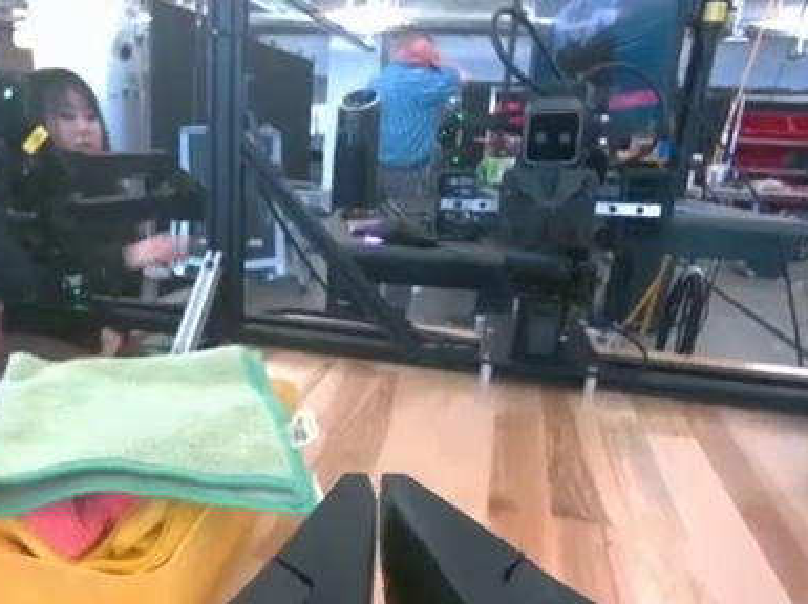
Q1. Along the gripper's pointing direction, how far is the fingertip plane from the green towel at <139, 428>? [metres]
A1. 0.236 metres

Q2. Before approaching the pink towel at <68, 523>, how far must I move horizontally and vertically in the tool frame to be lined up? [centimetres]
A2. 12.8 centimetres left; 12.3 centimetres down

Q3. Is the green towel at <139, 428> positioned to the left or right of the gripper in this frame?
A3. left

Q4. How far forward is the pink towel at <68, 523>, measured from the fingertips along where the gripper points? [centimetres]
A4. 18.7 centimetres

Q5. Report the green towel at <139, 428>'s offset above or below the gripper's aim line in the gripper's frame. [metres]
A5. 0.096 metres down

